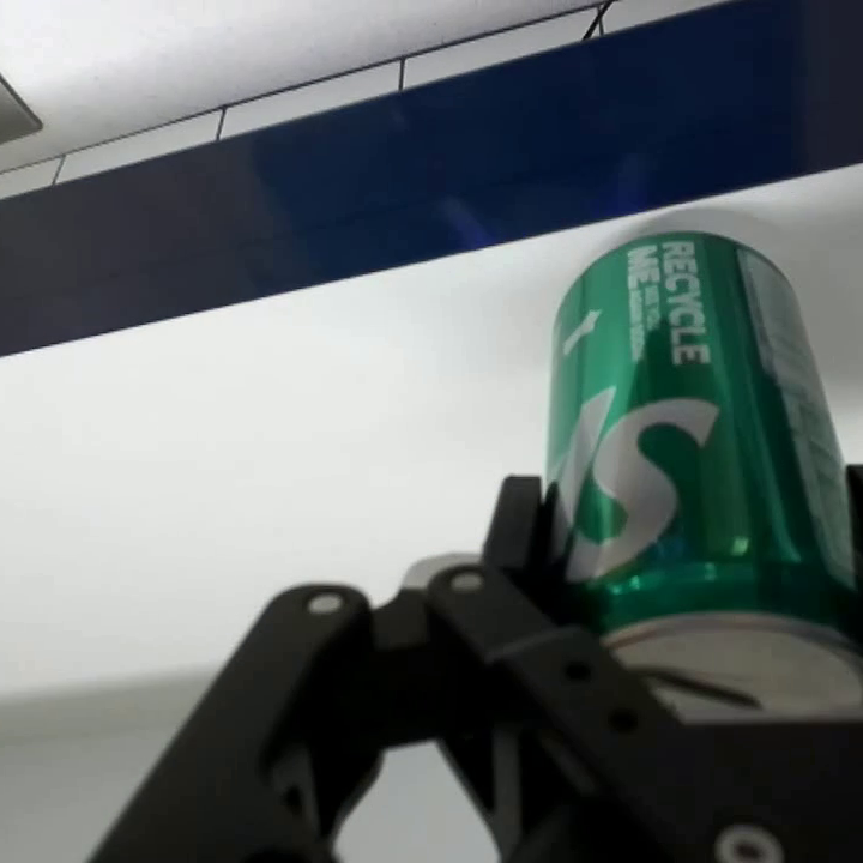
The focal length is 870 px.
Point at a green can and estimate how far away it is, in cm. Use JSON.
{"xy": [695, 463], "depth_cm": 14.0}
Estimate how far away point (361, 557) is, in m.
0.339
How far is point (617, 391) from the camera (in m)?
0.157
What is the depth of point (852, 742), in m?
0.090
